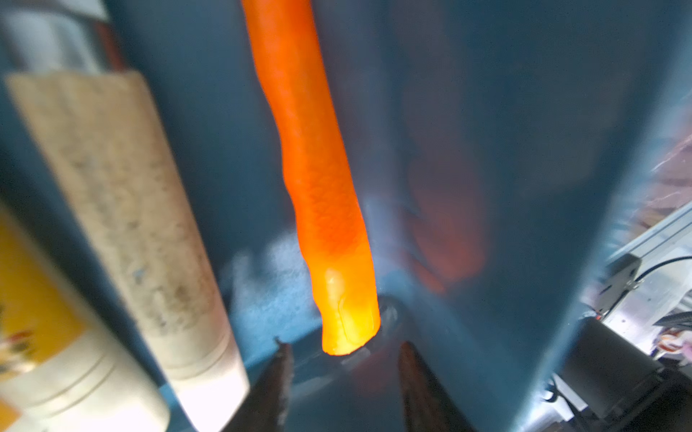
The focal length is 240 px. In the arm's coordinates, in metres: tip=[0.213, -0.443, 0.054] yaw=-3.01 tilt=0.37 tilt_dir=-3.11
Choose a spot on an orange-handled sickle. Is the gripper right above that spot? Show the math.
Orange-handled sickle: at (332, 236)
Going straight down, the gripper lands at: (334, 323)
Error right in the image ~ 0.002 m
Error up in the image ~ 0.042 m
Image right, in the arm's axes = (cos(yaw), sin(yaw)) = (cos(-3.01), sin(-3.01)) = (-0.991, -0.131)
Image up, in the arm's axes = (-sin(yaw), cos(yaw)) = (0.131, -0.991)
Move = error right * image right + error up * image up = 0.002 * (-0.991, -0.131) + 0.042 * (0.131, -0.991) = (0.004, -0.042) m
Goal = tip + move = (0.213, -0.443) + (0.004, -0.042) = (0.217, -0.485) m
Length of the move = sqrt(0.004**2 + (-0.042)**2) = 0.042 m
Lined up (within 0.02 m)? 0.042 >= 0.02, so no
